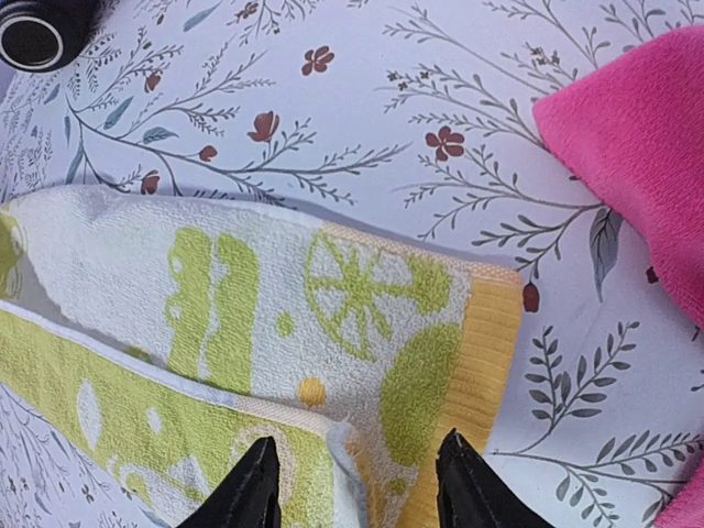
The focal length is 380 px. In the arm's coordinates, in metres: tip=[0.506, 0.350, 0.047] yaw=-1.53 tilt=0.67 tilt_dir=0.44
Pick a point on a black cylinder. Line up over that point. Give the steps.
Black cylinder: at (62, 32)
Spot straight below the gripper: (385, 424)
Gap right in the picture ≈ -0.246 m
Gap up in the picture ≈ 0.265 m
Picture right, in the arm's axes = (cos(yaw), sin(yaw)) = (cos(-1.53), sin(-1.53)) = (0.041, -0.999)
Picture up, in the arm's axes = (-sin(yaw), cos(yaw)) = (0.999, 0.041)
Move = gap right * picture right + gap up * picture up = -0.246 * (0.041, -0.999) + 0.265 * (0.999, 0.041) = (0.255, 0.257) m
Goal = tip + move = (0.506, 0.350) + (0.255, 0.257) = (0.761, 0.607) m
Length of the move = sqrt(0.255^2 + 0.257^2) = 0.362 m
Already lined up (within 0.02 m)? 0.362 >= 0.02, so no
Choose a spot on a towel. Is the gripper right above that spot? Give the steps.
Towel: at (257, 301)
Spot straight below the gripper: (385, 424)
Gap right in the picture ≈ -0.050 m
Gap up in the picture ≈ 0.046 m
Picture right, in the arm's axes = (cos(yaw), sin(yaw)) = (cos(-1.53), sin(-1.53)) = (0.041, -0.999)
Picture up, in the arm's axes = (-sin(yaw), cos(yaw)) = (0.999, 0.041)
Move = gap right * picture right + gap up * picture up = -0.050 * (0.041, -0.999) + 0.046 * (0.999, 0.041) = (0.044, 0.052) m
Goal = tip + move = (0.506, 0.350) + (0.044, 0.052) = (0.550, 0.402) m
Length of the move = sqrt(0.044^2 + 0.052^2) = 0.068 m
Lined up (within 0.02 m)? 0.068 >= 0.02, so no
